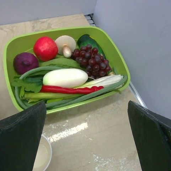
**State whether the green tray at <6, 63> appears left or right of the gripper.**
Looks like left.

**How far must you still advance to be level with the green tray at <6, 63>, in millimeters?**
It's 221 millimetres.

